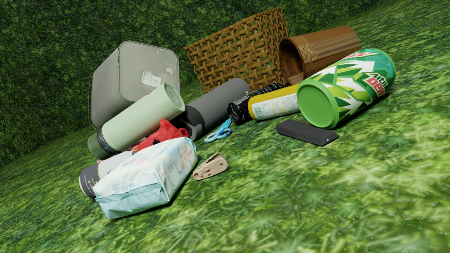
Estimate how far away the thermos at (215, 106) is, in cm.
82.4
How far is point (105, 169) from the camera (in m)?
0.598
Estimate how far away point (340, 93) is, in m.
0.462
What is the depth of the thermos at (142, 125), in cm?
72.1
